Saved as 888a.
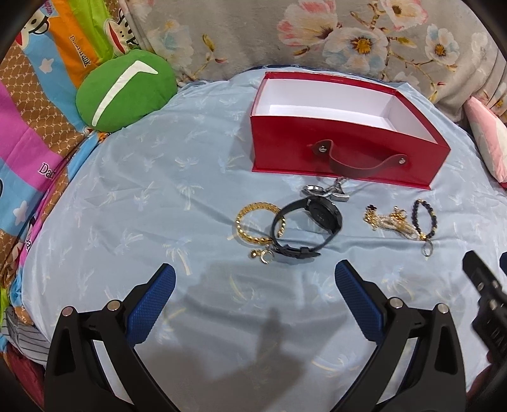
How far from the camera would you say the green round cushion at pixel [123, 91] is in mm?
About 430 mm
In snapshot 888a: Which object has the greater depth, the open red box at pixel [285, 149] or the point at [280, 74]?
The point at [280, 74]
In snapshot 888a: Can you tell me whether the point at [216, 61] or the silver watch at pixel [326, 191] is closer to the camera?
The silver watch at pixel [326, 191]
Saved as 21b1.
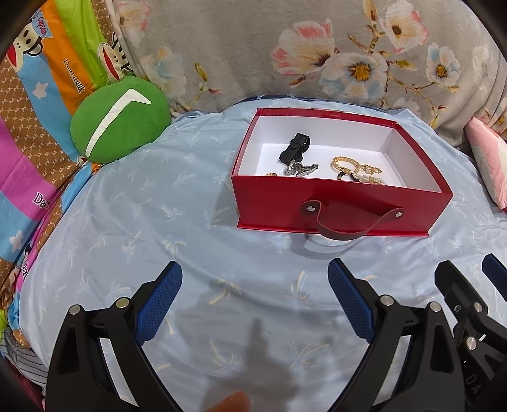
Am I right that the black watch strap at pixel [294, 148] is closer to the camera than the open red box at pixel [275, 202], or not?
No
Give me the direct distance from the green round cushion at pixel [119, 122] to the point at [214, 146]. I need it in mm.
About 339 mm
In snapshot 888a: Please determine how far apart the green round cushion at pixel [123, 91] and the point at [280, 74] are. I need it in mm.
About 475 mm
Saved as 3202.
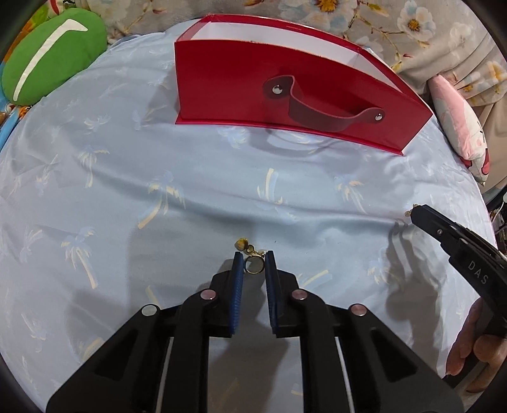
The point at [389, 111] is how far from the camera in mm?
About 172 mm
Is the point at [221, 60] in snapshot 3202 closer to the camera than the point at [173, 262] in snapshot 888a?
Yes
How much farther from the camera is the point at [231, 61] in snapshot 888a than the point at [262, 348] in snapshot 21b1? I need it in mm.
336 mm
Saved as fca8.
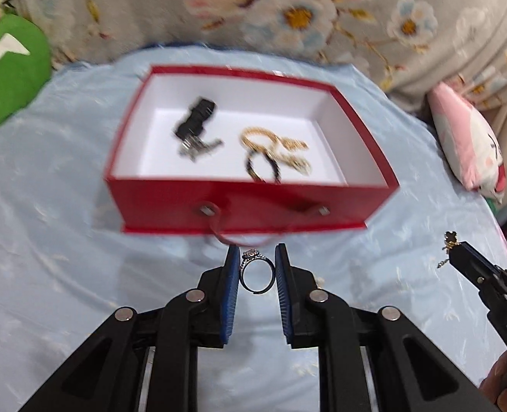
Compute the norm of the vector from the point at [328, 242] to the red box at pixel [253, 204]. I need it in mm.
About 124 mm
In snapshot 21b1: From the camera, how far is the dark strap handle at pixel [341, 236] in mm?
About 203 mm
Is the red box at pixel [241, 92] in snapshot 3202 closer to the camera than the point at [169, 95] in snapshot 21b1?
Yes
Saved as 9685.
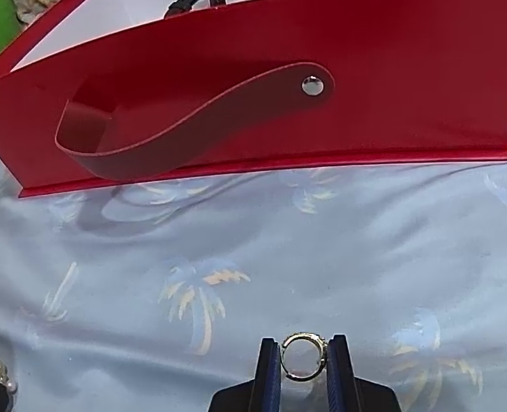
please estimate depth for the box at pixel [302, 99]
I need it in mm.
About 192 mm
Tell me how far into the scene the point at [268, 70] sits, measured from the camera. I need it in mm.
About 187 mm
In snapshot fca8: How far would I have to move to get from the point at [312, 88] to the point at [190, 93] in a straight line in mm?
About 217 mm
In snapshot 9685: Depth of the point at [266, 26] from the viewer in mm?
About 170 mm
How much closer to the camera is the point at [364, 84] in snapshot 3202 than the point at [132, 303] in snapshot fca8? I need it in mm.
59 mm
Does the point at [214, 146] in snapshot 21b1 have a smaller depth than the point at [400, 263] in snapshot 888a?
No
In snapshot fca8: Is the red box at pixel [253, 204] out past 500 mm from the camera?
No
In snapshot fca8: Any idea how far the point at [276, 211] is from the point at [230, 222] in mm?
About 51 mm
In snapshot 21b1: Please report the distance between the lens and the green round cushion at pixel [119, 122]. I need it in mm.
About 459 mm
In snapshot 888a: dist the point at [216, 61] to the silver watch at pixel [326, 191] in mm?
About 564 mm
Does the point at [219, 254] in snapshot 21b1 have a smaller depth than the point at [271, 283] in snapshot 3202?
No
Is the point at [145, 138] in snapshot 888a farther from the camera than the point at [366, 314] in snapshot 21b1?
Yes
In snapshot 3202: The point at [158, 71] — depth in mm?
About 244 mm
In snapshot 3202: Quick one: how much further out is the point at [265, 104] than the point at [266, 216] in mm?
About 31 mm
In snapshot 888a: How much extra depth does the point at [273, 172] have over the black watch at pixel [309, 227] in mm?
About 61 mm
